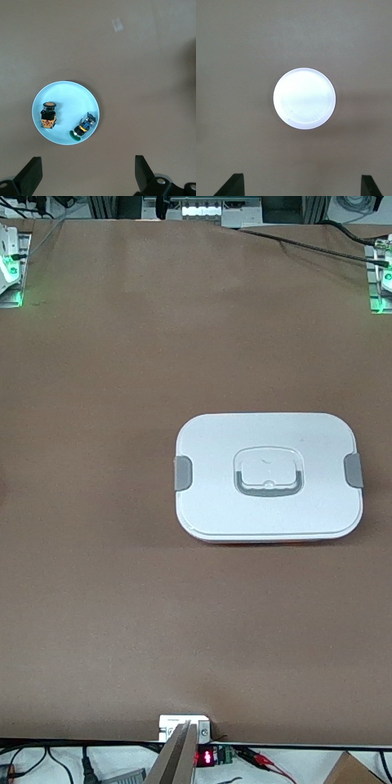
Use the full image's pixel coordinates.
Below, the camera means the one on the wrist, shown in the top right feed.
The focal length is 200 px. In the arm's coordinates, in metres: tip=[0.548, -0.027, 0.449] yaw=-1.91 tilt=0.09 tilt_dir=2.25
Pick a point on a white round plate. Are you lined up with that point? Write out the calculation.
White round plate: at (304, 98)
Spot straight below the gripper: (319, 98)
Error right in the image ≈ -0.046 m
Error up in the image ≈ 0.000 m
Image right, in the arm's axes = (cos(yaw), sin(yaw)) = (cos(-1.91), sin(-1.91)) = (-0.333, -0.943)
Image up, in the arm's axes = (-sin(yaw), cos(yaw)) = (0.943, -0.333)
Move = error right * image right + error up * image up = -0.046 * (-0.333, -0.943) + 0.000 * (0.943, -0.333) = (0.015, 0.043) m
New position = tip + move = (0.548, -0.027) + (0.015, 0.043) = (0.563, 0.016) m
Length of the move = sqrt(0.015^2 + 0.043^2) = 0.046 m
Lined up (within 0.02 m)? 0.046 >= 0.02, so no
